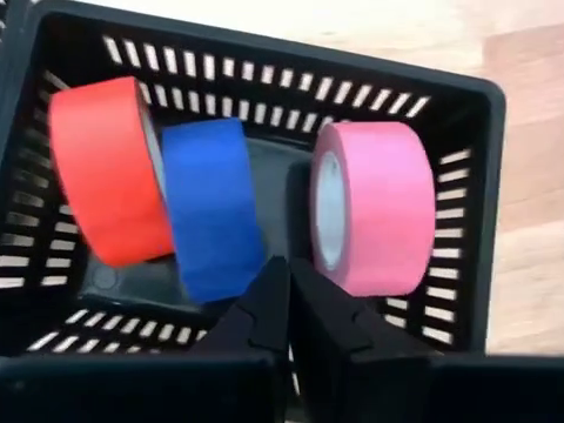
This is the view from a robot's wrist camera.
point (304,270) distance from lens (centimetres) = 9.6
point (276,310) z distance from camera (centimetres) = 7.3
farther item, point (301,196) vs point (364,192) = point (301,196)
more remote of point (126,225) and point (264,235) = point (264,235)
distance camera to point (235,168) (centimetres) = 10.9
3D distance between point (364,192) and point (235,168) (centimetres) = 3.8
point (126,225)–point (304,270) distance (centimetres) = 5.4
